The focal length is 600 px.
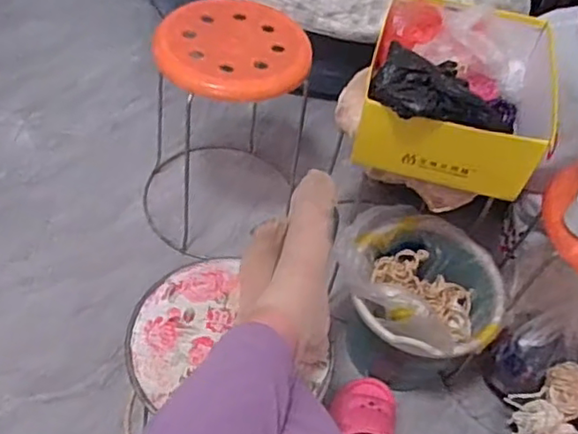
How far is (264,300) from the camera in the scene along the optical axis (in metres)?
0.722

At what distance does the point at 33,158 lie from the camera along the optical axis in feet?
4.805

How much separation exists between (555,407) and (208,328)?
0.614 m

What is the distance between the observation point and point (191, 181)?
1423 mm

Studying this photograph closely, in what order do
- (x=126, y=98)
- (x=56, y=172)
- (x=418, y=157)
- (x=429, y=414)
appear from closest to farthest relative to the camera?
(x=418, y=157) < (x=429, y=414) < (x=56, y=172) < (x=126, y=98)

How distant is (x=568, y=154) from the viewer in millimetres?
1145

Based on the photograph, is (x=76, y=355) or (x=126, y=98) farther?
(x=126, y=98)

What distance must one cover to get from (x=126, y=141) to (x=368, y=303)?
2.658 ft

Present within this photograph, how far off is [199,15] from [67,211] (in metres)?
0.546

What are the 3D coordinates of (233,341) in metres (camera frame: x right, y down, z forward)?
(-0.060, 0.130, 0.626)

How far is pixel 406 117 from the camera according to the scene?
80.4 cm

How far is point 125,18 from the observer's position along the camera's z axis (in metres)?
1.951

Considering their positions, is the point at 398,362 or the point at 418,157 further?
the point at 398,362

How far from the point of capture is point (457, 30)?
1012mm

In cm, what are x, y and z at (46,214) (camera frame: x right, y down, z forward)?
(-56.1, -0.6, 134.8)

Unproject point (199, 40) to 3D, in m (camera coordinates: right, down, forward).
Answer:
(-0.166, -0.319, 1.095)

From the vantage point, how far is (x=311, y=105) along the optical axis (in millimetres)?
1621

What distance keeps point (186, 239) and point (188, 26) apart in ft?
1.454

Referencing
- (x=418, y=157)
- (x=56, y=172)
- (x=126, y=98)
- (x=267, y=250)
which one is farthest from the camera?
(x=126, y=98)

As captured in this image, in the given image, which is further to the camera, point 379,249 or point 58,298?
point 58,298

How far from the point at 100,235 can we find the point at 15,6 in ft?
3.613

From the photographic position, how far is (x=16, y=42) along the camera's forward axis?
6.038 ft

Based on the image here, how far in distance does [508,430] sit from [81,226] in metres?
0.963
